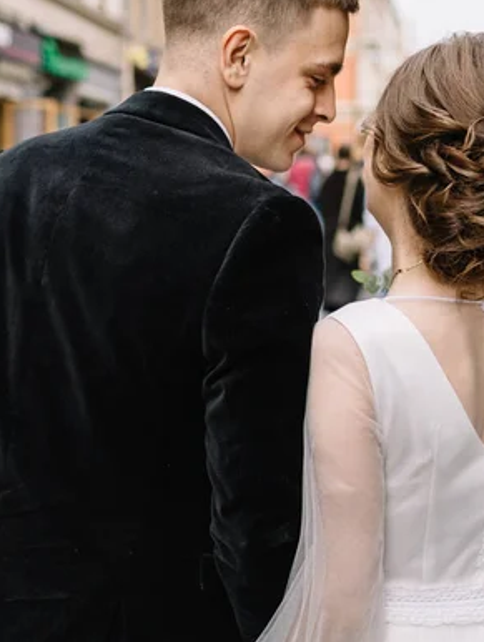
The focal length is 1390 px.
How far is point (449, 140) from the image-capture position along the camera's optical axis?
179 cm

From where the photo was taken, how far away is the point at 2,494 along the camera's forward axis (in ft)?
5.89

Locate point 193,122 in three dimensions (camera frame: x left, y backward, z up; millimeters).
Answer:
(67, -1927, 276)

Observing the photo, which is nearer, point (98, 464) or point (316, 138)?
point (98, 464)

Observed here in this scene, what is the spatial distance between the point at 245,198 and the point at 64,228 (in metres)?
0.24

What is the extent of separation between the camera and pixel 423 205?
180 cm

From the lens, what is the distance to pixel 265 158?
206 centimetres

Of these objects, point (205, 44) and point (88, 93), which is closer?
point (205, 44)

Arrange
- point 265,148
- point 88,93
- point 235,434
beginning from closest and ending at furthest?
point 235,434
point 265,148
point 88,93

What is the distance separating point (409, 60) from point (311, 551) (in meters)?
0.66

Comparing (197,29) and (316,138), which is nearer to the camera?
(197,29)

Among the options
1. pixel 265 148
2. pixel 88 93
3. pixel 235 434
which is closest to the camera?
pixel 235 434

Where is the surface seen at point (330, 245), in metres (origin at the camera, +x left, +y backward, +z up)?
(-0.66, -10.43, 0.57)

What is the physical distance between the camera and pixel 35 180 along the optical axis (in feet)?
6.04

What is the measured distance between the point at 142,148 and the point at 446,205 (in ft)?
1.34

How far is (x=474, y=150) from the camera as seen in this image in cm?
178

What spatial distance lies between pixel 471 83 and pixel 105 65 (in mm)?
32738

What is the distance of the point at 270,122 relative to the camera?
79.5 inches

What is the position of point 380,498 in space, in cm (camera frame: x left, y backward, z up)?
(-18, -176, -23)

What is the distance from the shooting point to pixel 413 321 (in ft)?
5.88

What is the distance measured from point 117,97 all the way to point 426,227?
33.9 metres

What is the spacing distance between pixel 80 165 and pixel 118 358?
0.89ft

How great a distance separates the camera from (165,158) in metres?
1.84
